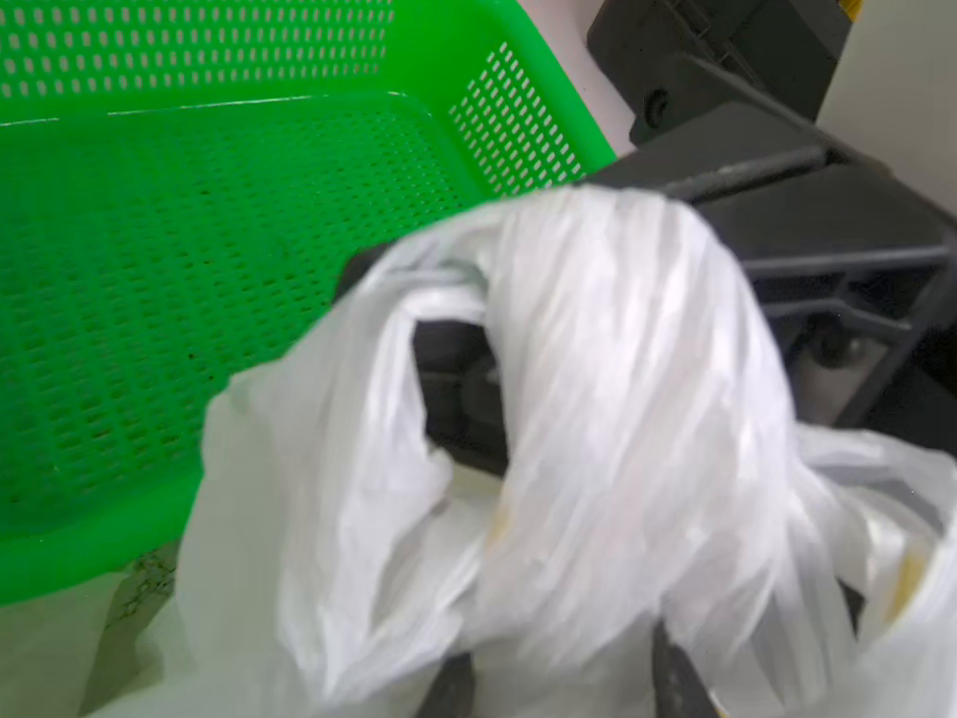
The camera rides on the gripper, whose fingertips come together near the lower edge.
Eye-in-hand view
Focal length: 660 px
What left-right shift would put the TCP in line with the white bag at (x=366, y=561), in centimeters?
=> Left 2.3 centimeters.
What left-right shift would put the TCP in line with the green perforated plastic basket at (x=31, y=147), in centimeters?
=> Left 26.8 centimeters.
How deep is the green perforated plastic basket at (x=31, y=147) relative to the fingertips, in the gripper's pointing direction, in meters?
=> About 0.271 meters.
